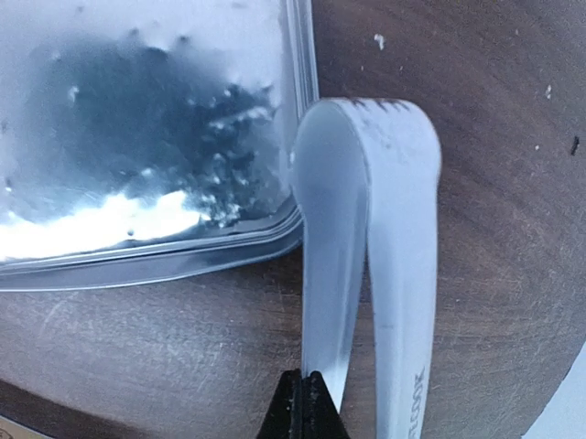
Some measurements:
Query: Does the spot at pixel (x=86, y=37) sit beyond the 1.3 in mark from the camera? Reply YES or NO.
Result: YES
Query: Estimate the distance that separates the spot at pixel (x=146, y=228) and the spot at pixel (x=86, y=37).
Result: About 2.9 in, straight-line.
Query: The spot at pixel (x=203, y=292) to the spot at pixel (x=488, y=409), how far?
Result: 9.5 in or so.
Query: What's the distance to the spot at pixel (x=291, y=401) from the camera position?
Result: That's 2.8 in.
Query: At what distance from the camera does the spot at pixel (x=247, y=166) appear?
Result: It's 4.0 in away.
Query: what depth is the spot at pixel (x=488, y=409) at
Result: Looks like 7.3 in.
Query: I wonder if the spot at pixel (x=203, y=292) is further away from the camera than the spot at pixel (x=452, y=369). Reply YES or NO.
Result: NO
